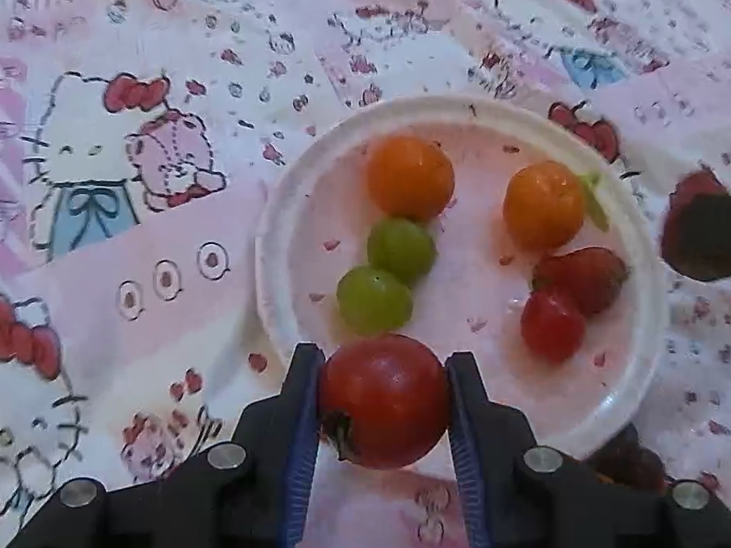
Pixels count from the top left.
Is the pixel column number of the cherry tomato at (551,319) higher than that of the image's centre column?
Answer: Yes
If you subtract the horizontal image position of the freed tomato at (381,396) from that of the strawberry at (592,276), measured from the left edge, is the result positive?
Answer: Yes
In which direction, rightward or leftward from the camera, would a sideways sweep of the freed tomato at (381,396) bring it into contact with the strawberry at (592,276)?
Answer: Rightward
